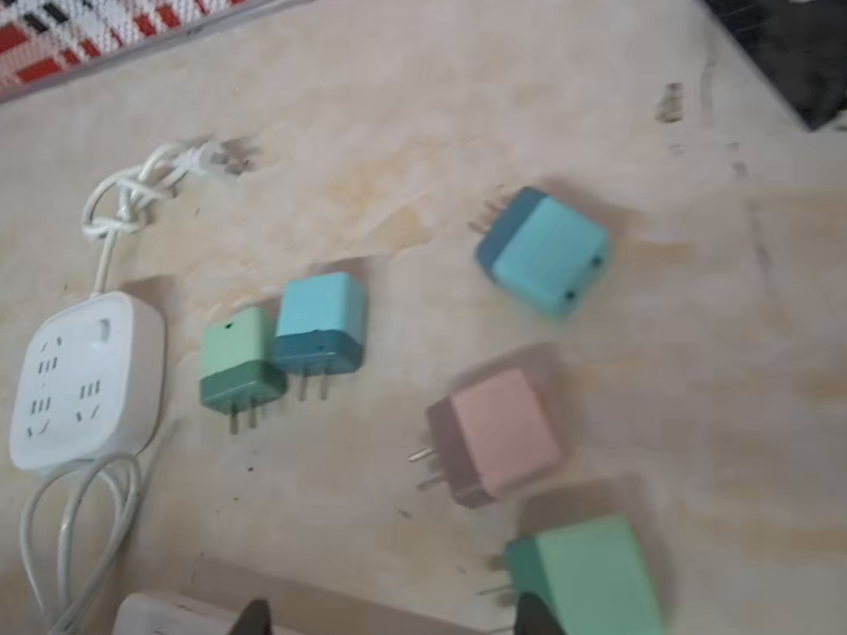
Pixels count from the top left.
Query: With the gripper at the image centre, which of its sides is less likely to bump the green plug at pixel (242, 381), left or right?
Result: right
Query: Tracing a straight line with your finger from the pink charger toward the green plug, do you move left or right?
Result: left
